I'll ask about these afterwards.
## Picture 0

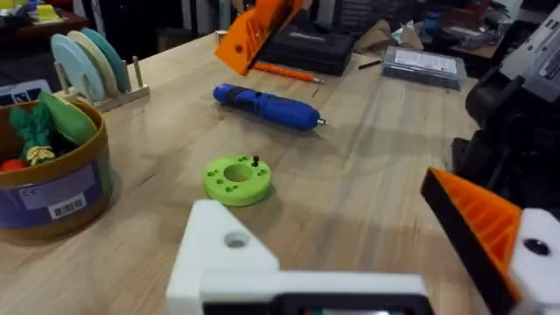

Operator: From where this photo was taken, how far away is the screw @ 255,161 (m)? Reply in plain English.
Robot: In this image, the depth of the screw @ 255,161 is roughly 0.431 metres.
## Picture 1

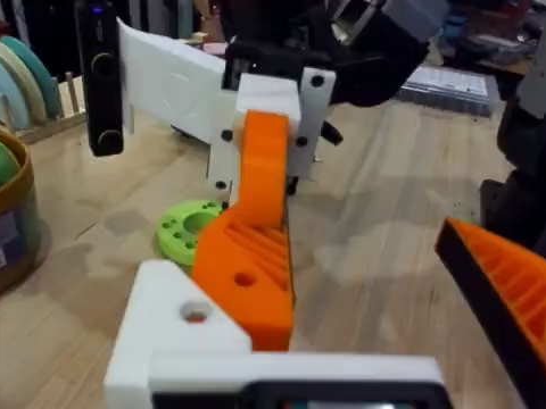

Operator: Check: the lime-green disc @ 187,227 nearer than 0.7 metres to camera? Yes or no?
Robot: Yes
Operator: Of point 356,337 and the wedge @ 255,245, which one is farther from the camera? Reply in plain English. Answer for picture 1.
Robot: Between the wedge @ 255,245 and point 356,337, the greater distance from the camera belongs to point 356,337.
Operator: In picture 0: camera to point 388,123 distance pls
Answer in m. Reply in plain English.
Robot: Measured from the camera, point 388,123 is 0.603 metres away.
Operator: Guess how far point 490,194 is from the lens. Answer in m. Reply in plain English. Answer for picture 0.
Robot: From where the picture was taken, point 490,194 is about 0.171 metres away.
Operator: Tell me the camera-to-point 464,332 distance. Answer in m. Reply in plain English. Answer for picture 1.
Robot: Seen from the camera, point 464,332 lies at a depth of 0.369 metres.
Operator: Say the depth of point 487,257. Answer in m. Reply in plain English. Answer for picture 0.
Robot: Measured from the camera, point 487,257 is 0.143 metres away.
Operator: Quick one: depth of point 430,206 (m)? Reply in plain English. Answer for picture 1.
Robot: Point 430,206 appears at a camera distance of 0.526 metres.
